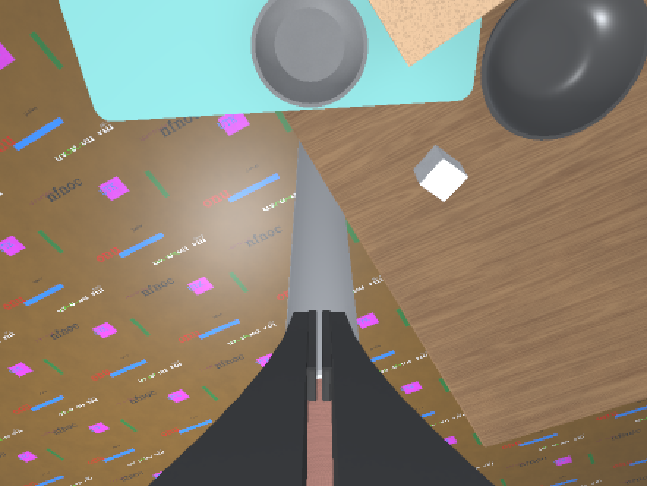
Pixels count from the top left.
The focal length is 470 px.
The z-distance from the camera to the cube at (439, 173) is 34.9 cm.
Of the bowl at (309, 46) and the spot at pixel (401, 150), nearest the camera position is the bowl at (309, 46).
The z-distance from the camera to the spot at pixel (425, 211) is 39.8 cm.
Weighing the spot at pixel (218, 3) against the spot at pixel (66, 236) for camera distance, the nearer is the spot at pixel (218, 3).
The camera is separated from the spot at pixel (252, 354) by 150.1 cm.
